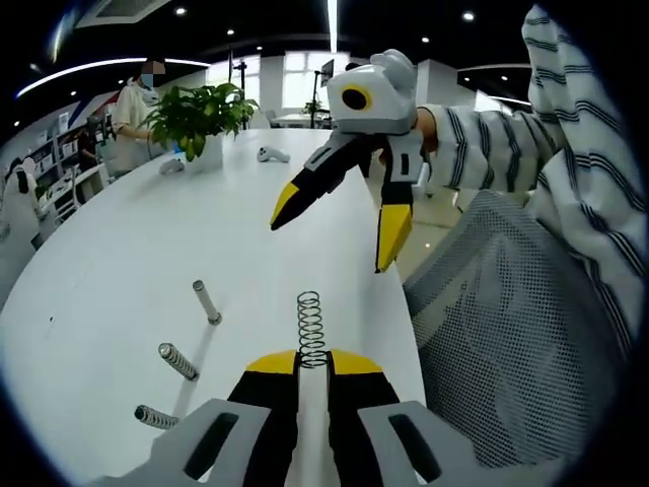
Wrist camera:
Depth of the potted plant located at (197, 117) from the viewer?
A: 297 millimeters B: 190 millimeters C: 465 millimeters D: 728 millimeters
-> C
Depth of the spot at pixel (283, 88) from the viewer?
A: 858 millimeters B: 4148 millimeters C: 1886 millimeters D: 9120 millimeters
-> B
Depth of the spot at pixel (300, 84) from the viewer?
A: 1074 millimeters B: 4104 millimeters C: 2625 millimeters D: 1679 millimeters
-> B
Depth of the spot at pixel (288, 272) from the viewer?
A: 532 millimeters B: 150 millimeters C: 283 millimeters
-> C
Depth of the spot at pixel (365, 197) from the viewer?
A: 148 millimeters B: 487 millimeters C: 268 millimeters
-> B
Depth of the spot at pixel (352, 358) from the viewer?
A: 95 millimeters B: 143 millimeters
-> A
